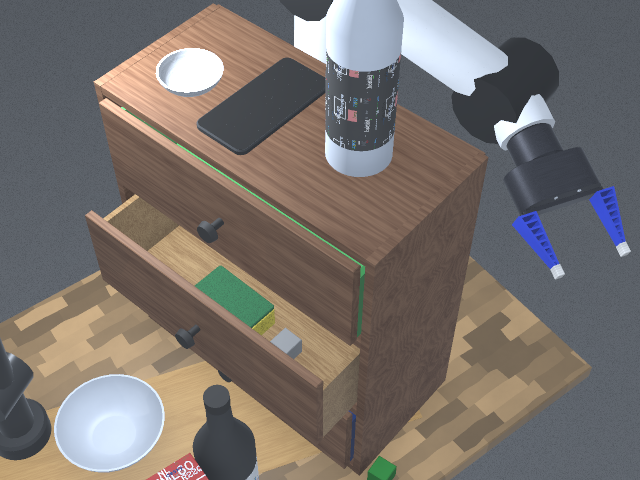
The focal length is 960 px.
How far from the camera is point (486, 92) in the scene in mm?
1230

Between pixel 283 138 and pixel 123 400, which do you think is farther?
pixel 123 400

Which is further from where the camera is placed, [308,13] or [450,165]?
[308,13]

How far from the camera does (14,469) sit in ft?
4.420

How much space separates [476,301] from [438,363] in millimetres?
207

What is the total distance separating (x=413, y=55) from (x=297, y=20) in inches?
6.10

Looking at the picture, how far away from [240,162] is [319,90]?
142mm

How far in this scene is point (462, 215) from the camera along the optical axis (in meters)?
1.111

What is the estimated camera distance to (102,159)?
2598mm

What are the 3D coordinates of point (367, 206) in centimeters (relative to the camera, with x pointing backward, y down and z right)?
(-103.0, -3.6, 5.1)

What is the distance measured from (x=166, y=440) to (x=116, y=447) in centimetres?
7.1

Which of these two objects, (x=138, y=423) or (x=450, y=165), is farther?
(x=138, y=423)

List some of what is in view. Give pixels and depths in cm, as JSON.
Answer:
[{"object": "bowl", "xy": [189, 72], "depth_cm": 116.3}, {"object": "bottle", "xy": [224, 441], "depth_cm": 112.2}]

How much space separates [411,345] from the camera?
1.217 meters

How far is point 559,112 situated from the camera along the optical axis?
2.720 metres

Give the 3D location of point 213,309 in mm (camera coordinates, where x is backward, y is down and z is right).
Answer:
(-1149, 83, -128)

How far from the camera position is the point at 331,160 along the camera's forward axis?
106.1 centimetres

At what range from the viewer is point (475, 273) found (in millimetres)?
1572
